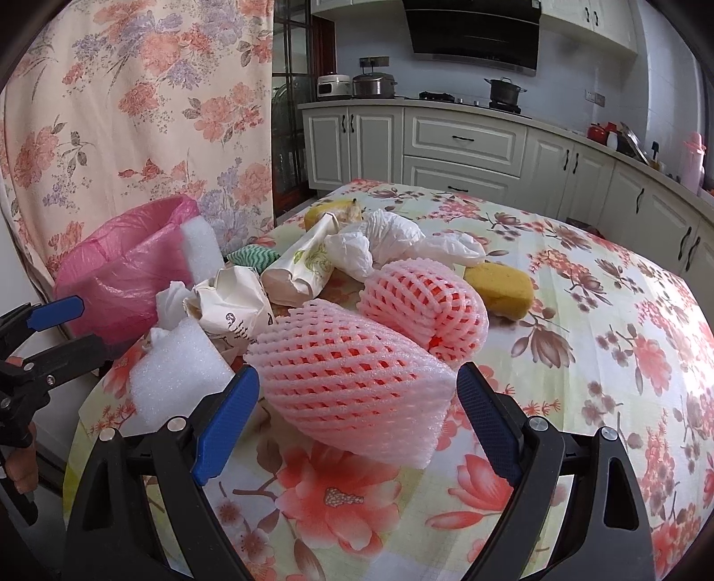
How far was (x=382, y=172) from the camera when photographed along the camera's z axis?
5.572 ft

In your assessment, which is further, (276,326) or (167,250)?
(167,250)

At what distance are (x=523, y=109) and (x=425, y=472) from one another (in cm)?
215.9

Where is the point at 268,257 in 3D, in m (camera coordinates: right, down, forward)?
(-0.089, -0.038, 0.262)

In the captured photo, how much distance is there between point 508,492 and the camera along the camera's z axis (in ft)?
0.382

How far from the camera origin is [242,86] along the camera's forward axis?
48.4 cm

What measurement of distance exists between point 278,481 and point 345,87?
7.331 feet

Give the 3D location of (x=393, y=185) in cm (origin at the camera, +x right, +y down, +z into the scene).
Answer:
(6.8, -21.3, 50.4)

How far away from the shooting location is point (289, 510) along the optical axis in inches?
4.73

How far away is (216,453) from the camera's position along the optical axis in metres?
0.068

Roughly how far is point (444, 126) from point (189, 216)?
1.543 metres

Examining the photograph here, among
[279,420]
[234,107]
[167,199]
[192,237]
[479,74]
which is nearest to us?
[279,420]

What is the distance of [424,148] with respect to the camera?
146.8 centimetres

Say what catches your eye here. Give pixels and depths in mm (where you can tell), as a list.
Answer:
- table [581,357]: 183 mm
- pink foam net [352,393]

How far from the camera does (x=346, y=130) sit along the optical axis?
160.6 cm

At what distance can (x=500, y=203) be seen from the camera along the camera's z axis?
1.439 meters

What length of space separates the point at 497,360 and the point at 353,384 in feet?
0.438

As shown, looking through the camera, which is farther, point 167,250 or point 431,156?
point 431,156
